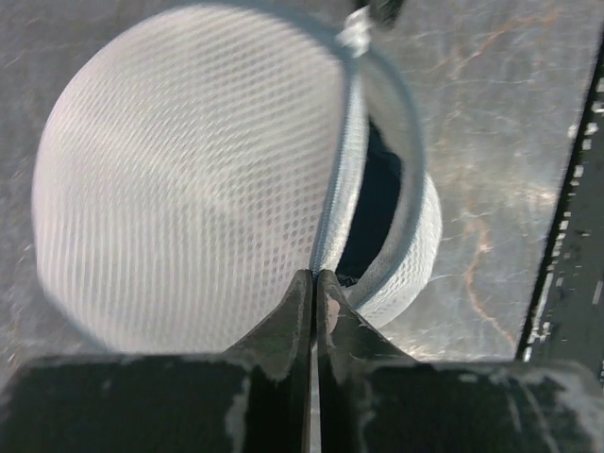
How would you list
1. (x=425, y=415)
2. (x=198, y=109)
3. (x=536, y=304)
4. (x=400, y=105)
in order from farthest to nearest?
1. (x=536, y=304)
2. (x=198, y=109)
3. (x=400, y=105)
4. (x=425, y=415)

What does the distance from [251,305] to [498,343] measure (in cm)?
21.3

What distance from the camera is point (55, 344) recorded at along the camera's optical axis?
301 mm

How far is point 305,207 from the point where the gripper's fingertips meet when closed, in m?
0.028

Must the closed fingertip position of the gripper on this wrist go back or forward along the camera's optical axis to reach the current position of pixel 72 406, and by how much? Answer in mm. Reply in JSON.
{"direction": "back", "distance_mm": 117}

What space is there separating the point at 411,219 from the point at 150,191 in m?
0.109

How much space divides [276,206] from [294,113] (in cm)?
3.6

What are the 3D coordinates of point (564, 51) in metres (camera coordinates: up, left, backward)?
(0.130, -0.195, -0.292)

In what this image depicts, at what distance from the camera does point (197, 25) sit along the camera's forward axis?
17.1 centimetres

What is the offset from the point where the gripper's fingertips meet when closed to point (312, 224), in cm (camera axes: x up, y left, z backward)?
(2.0, 0.1, -0.7)

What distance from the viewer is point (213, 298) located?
0.562 ft

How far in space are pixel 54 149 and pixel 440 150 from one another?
239 millimetres

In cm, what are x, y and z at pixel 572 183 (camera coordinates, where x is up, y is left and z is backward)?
(3.2, -20.0, -29.1)

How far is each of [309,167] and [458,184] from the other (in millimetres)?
178

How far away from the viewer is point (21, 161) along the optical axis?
30.4cm

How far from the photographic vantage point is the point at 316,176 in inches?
6.06

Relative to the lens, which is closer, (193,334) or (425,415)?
(425,415)

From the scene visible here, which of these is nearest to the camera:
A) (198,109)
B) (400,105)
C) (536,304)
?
(400,105)

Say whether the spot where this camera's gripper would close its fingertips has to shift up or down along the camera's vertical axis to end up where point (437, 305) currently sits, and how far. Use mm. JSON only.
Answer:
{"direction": "down", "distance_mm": 38}

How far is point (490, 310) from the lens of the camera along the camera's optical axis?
11.49 inches

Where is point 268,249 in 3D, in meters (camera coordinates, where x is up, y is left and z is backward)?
(-0.009, 0.013, -0.164)

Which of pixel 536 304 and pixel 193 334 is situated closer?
pixel 193 334

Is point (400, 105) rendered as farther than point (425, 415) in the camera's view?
Yes

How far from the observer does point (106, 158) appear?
18.2cm

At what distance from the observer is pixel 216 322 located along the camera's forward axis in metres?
0.171

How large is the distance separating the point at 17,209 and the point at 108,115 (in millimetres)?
175

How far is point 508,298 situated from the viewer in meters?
0.291
